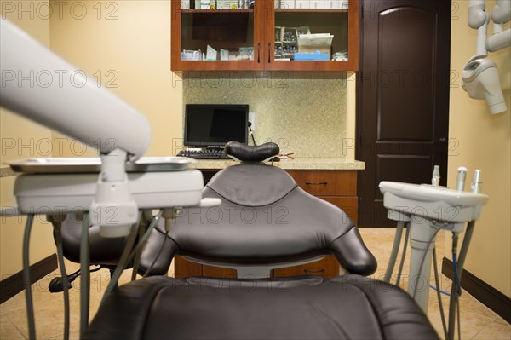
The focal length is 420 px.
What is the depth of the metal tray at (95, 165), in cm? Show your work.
Opposite edges: (9, 166), (194, 164)
Actual size: about 32.4 cm
Size in pixels = sqrt((194 - 9)^2 + (166 - 164)^2) = 185 px
Depth = focal length * actual size / size in pixels = 420 * 32.4 / 185 = 73.6 cm
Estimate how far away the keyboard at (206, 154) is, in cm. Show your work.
Opposite edges: (177, 154), (226, 154)
Actual size: about 31.0 cm
Size in pixels = 226 - 177 = 49 px
Depth = focal length * actual size / size in pixels = 420 * 31.0 / 49 = 265.7 cm
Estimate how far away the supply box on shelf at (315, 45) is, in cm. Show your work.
Opposite edges: (297, 46), (331, 46)
Actual size: about 21.8 cm
Size in pixels = 331 - 297 = 34 px
Depth = focal length * actual size / size in pixels = 420 * 21.8 / 34 = 269.3 cm
